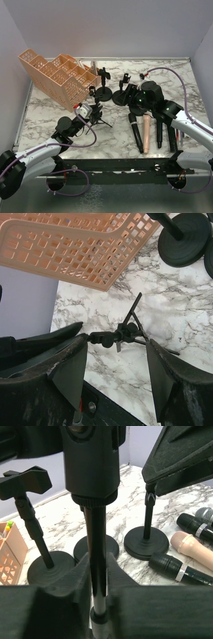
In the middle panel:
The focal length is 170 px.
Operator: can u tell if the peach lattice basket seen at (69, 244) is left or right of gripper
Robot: Left
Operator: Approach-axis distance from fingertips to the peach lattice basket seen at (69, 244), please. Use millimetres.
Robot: About 247mm
